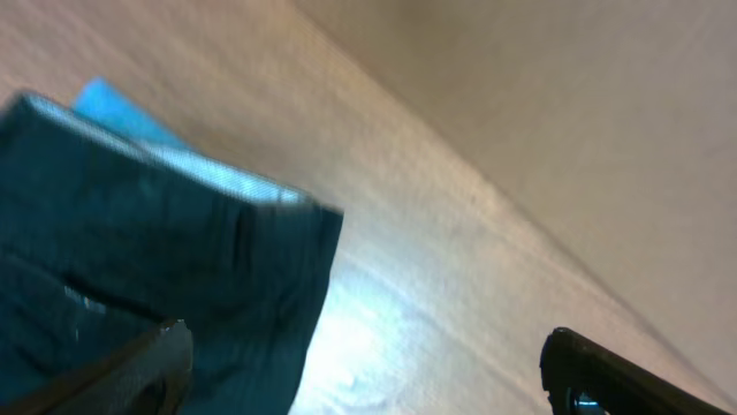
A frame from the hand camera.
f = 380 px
How far laterally do the gripper fingers have to travel to be aligned with the black garment at x=134, y=248? A rough figure will do. Answer in a sentence.
=> The left/right displacement of the black garment at x=134, y=248 relative to the tool tip is 6 inches to the left.
Along the gripper's forward direction, how far do the fingertips have left to the black garment at x=134, y=248? A rough figure will do. Answer in a sentence.
=> The gripper's remaining advance to be level with the black garment at x=134, y=248 is 5 inches.
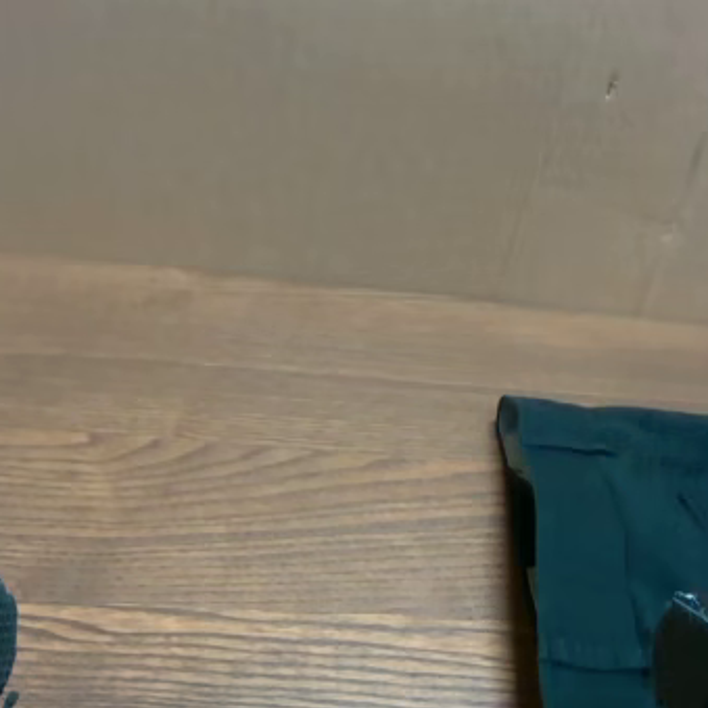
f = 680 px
How far laterally do the gripper fingers have to travel to be aligned with the black garment at x=675, y=502? A rough figure will do. Answer in a sentence.
=> The left/right displacement of the black garment at x=675, y=502 relative to the tool tip is 7 inches to the right.
Along the gripper's forward direction, how far do the fingertips have left to the black garment at x=675, y=502? A rough figure will do. Answer in a sentence.
=> The gripper's remaining advance to be level with the black garment at x=675, y=502 is 8 inches.
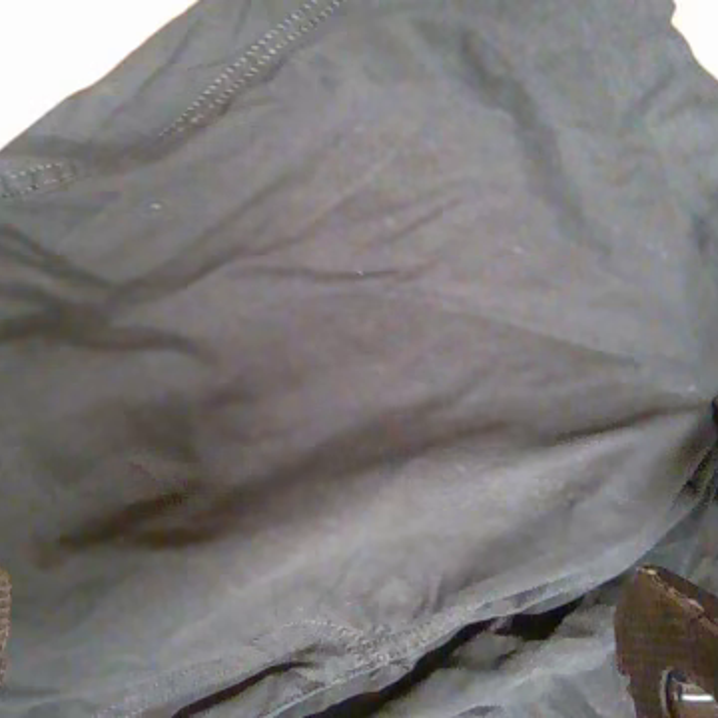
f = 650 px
Along the gripper's forward direction, how far do the fingertips have left to the black garment at x=272, y=352? A rough figure will do. Answer in a sentence.
=> The gripper's remaining advance to be level with the black garment at x=272, y=352 is 7 inches.
